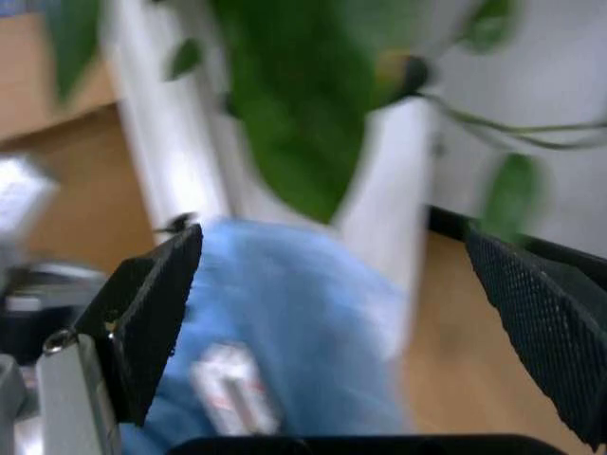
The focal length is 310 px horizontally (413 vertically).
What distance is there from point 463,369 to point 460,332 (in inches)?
2.86

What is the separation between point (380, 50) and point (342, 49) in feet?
0.091

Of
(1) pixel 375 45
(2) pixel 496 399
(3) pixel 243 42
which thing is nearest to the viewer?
(1) pixel 375 45

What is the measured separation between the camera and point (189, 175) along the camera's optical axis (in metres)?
0.739

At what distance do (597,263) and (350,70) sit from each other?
0.753m

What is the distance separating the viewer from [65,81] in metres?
0.251

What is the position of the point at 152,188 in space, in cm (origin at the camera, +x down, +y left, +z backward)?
(-8.2, 37.7, -77.5)

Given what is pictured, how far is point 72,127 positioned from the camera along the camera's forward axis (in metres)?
0.745

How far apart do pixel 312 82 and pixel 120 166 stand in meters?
0.778

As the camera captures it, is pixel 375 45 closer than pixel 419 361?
Yes

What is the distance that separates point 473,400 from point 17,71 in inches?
40.72

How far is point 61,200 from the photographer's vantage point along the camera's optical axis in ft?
2.500

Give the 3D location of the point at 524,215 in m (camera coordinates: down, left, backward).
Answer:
(-0.013, -0.250, -0.338)

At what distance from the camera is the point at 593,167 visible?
23.73 inches

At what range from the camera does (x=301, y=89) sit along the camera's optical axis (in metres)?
0.274

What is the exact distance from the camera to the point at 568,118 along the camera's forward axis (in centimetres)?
59.8

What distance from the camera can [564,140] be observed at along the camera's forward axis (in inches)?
24.08

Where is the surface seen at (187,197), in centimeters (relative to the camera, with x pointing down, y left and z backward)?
(-6.3, 28.4, -76.9)

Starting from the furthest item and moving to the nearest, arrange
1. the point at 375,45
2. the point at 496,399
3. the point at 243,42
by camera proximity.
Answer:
the point at 496,399 > the point at 243,42 > the point at 375,45

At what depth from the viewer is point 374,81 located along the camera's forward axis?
0.758 feet

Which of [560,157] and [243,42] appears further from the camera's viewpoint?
[560,157]

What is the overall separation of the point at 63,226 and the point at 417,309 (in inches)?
35.23

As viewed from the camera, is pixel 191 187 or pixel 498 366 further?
pixel 191 187
